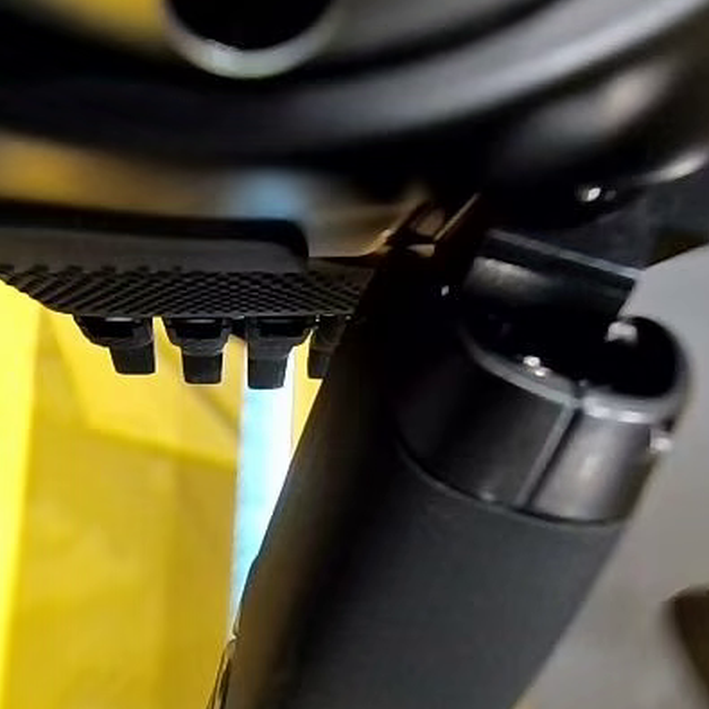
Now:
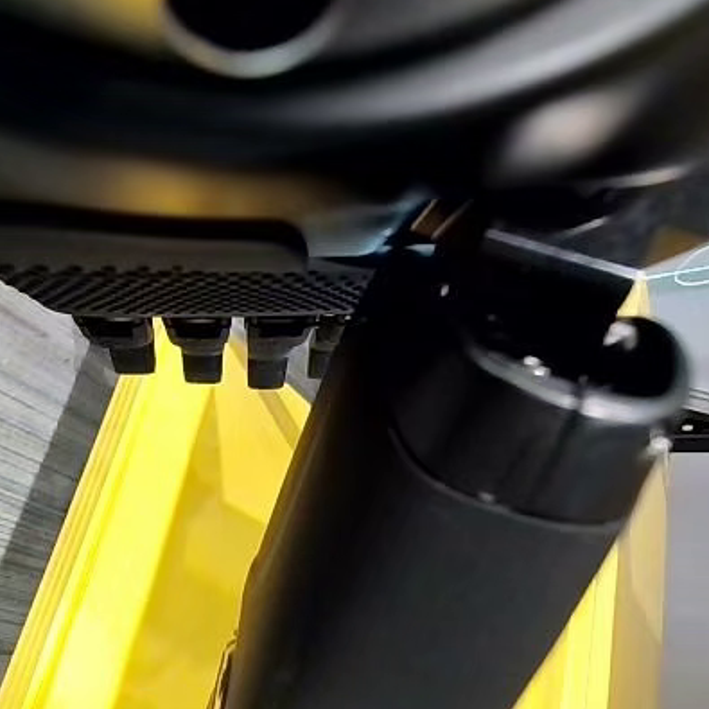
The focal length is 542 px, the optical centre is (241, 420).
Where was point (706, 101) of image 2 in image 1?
on the gripper
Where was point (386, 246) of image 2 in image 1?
on the gripper
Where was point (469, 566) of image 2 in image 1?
on the gripper
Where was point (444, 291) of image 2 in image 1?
on the gripper
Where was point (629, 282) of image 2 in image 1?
on the gripper
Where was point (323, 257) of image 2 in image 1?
on the gripper
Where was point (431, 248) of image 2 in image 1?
on the gripper
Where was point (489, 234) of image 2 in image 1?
on the gripper
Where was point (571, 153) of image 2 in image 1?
on the gripper
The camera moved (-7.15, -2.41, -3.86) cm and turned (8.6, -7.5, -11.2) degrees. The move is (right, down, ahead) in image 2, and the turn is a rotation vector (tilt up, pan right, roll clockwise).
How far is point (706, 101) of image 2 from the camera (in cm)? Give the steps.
Match in image 1: it moves with the camera, so can't triangulate
Estimated depth ~ 4.2 cm
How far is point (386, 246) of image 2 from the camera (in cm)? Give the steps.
Match in image 1: it moves with the camera, so can't triangulate
Estimated depth ~ 6.8 cm
